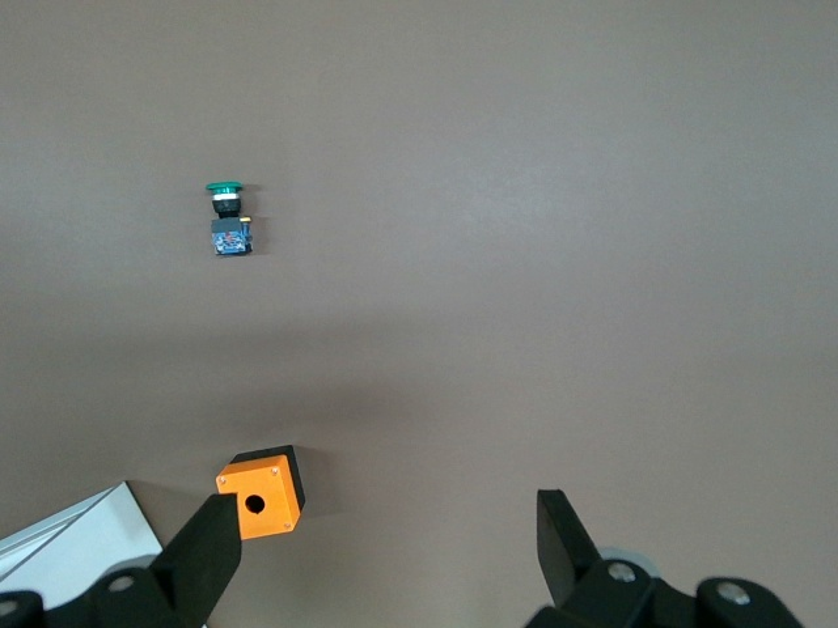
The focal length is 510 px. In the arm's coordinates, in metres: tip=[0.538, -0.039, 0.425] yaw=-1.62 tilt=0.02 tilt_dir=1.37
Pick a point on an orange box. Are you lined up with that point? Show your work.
Orange box: at (262, 492)
Going straight down, the gripper lands at: (417, 325)
Error right in the image ≈ -0.173 m
Error up in the image ≈ -0.177 m
Image right, in the arm's axes = (cos(yaw), sin(yaw)) = (cos(-1.62), sin(-1.62)) = (-0.049, -0.999)
Image up, in the arm's axes = (-sin(yaw), cos(yaw)) = (0.999, -0.049)
Move = error right × image right + error up × image up = -0.173 × (-0.049, -0.999) + (-0.177) × (0.999, -0.049) = (-0.168, 0.181) m
New position = tip + move = (0.538, -0.039) + (-0.168, 0.181) = (0.370, 0.142) m
Distance to move = √((-0.168)² + 0.181²) = 0.247 m
Lined up (within 0.02 m)? 0.247 ≥ 0.02, so no
